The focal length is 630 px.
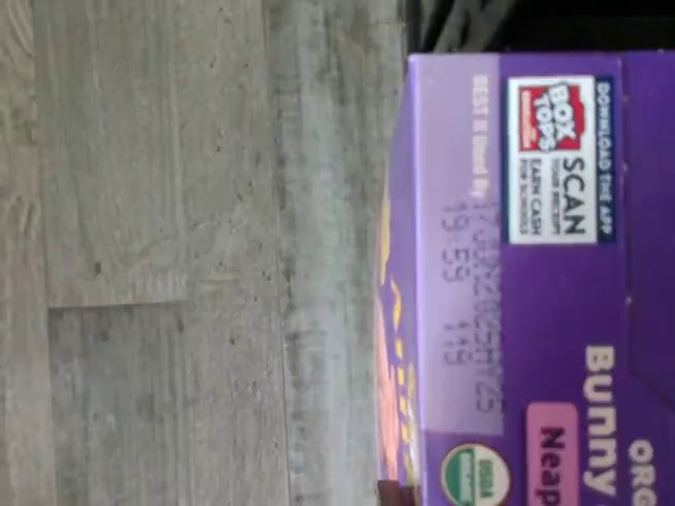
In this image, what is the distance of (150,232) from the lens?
0.393 meters

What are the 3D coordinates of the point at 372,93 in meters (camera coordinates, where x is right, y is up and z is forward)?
(0.016, 0.107, 0.398)

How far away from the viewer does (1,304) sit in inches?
15.37

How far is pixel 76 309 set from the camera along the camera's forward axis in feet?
1.285

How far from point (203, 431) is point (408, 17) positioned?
0.926ft

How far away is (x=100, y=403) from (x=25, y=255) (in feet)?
0.331

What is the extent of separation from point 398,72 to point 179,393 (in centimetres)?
24.1

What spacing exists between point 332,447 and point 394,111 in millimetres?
213

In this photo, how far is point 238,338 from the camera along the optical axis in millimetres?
394

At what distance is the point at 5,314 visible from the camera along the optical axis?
0.391m

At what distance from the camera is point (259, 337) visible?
0.395m

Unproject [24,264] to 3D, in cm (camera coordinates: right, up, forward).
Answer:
(-19.7, 0.0, 39.1)

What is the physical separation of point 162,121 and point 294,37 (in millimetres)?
97

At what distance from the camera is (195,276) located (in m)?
0.394

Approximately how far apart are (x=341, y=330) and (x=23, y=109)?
237mm

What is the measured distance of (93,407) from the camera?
0.391m

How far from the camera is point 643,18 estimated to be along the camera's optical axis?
10.33 inches

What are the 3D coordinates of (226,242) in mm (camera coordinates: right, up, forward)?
(-75, 13, 394)
